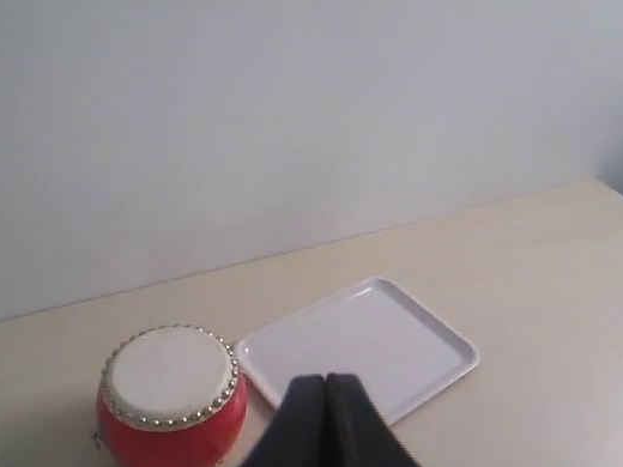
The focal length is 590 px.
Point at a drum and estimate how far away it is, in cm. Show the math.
Position in the image: (173, 386)
Endpoints: (97, 405), (246, 405)
Size in the image = 246 − 97 = 149 px
True size ≈ 13.3 cm
Distance = focal length × true size ÷ size in the image = 590 × 13.3 ÷ 149 = 52.7 cm
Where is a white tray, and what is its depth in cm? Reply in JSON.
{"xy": [370, 332], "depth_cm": 74.9}
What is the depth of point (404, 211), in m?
0.930
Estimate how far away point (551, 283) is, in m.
0.863
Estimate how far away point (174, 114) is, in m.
0.652
